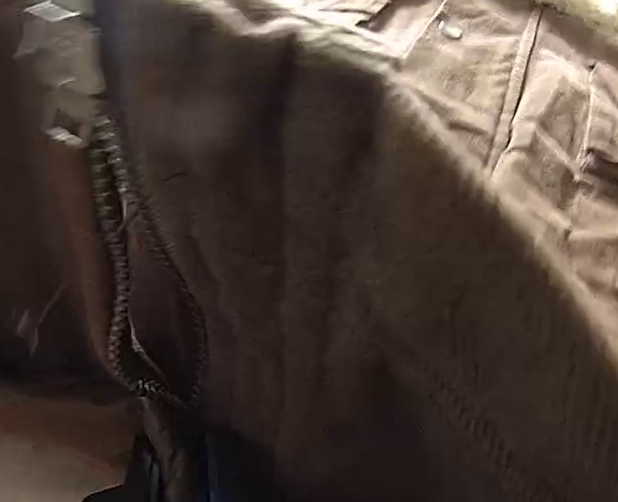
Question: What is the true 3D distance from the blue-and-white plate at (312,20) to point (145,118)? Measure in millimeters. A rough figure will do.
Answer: I can't find the blue-and-white plate in this picture.

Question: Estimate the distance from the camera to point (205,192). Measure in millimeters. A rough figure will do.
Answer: 94 mm.

